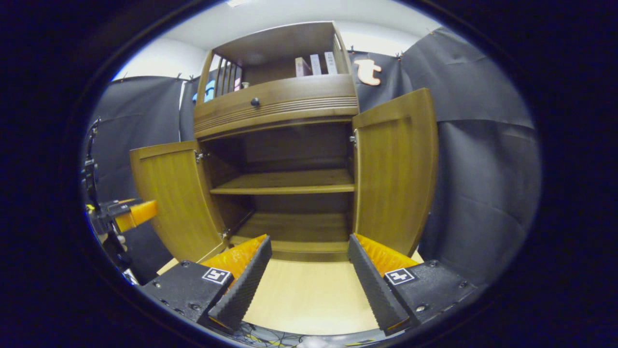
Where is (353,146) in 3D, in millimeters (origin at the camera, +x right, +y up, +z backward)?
(117, 95, -394)

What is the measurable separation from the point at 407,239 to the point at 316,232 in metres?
0.48

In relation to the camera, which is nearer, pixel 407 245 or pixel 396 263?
pixel 396 263

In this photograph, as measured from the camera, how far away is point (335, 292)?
39.0 cm

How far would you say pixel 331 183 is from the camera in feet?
1.47

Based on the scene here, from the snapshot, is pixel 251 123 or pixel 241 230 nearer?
pixel 251 123

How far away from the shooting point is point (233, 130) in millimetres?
395

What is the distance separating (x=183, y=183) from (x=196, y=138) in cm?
17.7

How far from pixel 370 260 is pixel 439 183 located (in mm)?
1014

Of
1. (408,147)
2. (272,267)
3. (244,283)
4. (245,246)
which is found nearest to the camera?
(244,283)

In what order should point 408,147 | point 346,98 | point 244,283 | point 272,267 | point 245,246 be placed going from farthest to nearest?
point 272,267
point 346,98
point 408,147
point 245,246
point 244,283

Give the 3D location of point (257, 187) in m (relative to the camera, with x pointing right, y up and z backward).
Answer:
(-0.167, -0.034, -0.465)

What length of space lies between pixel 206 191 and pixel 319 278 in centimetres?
55.8

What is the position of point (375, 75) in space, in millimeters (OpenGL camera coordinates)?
(454, 803, -766)

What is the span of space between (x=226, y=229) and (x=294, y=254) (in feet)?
1.05

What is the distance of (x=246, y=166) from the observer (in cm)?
72.3

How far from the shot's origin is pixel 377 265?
0.09 m

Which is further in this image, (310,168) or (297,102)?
(310,168)

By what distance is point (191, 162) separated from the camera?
391 millimetres

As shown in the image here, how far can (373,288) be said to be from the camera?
0.222ft

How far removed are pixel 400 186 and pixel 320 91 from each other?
0.33 m

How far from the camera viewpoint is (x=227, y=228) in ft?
1.81

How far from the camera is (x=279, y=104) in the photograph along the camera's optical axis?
1.201ft
